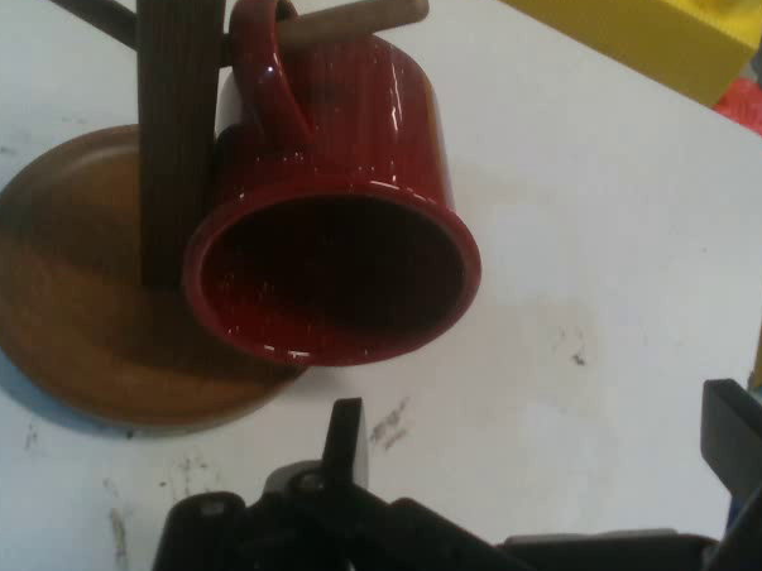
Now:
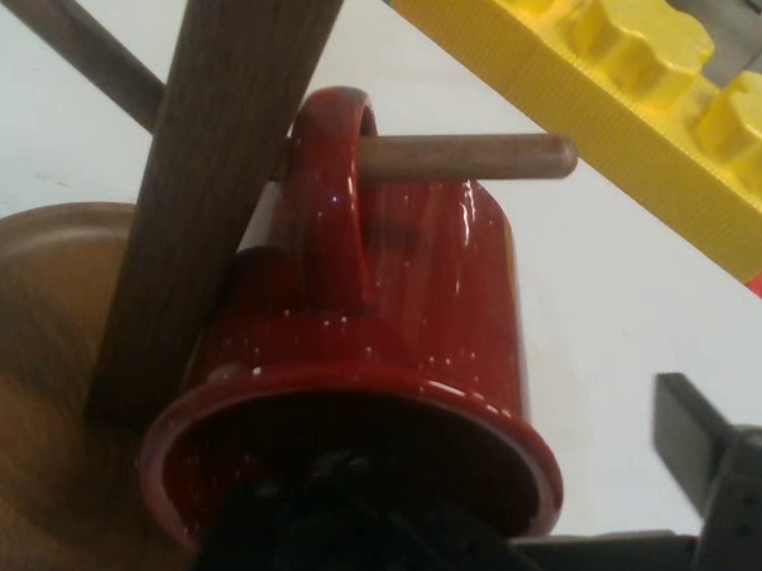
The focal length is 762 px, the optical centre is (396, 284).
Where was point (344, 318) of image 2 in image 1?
[296, 154]
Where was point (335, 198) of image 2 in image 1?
[268, 70]
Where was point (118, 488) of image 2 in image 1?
[179, 328]
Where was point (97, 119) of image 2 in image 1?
[95, 63]
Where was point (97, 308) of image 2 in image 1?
[132, 207]
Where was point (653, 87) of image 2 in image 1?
out of view
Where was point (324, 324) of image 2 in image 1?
[283, 160]
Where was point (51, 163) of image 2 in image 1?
[68, 106]
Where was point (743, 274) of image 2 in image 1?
[713, 92]
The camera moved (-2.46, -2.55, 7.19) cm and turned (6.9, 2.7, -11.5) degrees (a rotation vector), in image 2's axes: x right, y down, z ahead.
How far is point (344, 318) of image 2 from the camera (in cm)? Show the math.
Match in image 1: (296, 154)
Lens distortion: small
With the camera's turn undone = (296, 154) rotated by (-6.9, -2.7, 11.5) degrees = (280, 225)
Parallax in y = 225 - 318 = -93 px
Pixels from centre = 225 - 284 = -59 px
Depth = (focal length * move down - pixels from centre * move ahead) / parallax = (762 * (-2.55) - (-59) * 7.19) / (-93) = (-1943.1 - (-424.21)) / (-93) = -1518.89 / (-93) = 16.3 cm
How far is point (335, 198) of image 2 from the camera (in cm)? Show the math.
Match in image 1: (268, 70)
Lens distortion: small
With the camera's turn undone = (268, 70) rotated by (-6.9, -2.7, 11.5) degrees = (271, 140)
Parallax in x = 271 - 335 = -64 px
Pixels from centre = 271 - 396 = -125 px
Depth = (focal length * move right - pixels from centre * move ahead) / parallax = (762 * (-2.46) - (-125) * 7.19) / (-64) = (-1874.52 - (-898.75)) / (-64) = -975.77 / (-64) = 15.2 cm
